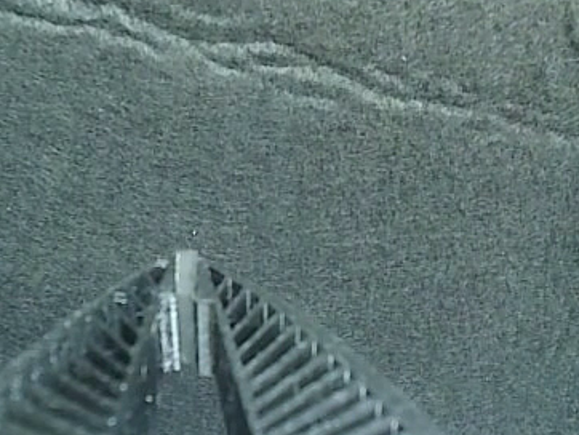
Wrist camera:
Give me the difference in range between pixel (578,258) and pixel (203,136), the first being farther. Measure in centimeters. about 3.0 cm
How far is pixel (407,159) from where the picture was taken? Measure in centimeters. about 21.2 cm
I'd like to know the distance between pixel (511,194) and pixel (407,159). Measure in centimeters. about 3.5 cm
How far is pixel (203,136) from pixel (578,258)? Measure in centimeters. about 12.2 cm
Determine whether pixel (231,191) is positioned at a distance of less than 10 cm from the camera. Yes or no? no
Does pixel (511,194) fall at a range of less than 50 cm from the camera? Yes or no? yes
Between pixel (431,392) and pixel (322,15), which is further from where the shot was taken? pixel (431,392)
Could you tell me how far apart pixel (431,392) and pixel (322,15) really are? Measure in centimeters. about 12.1 cm
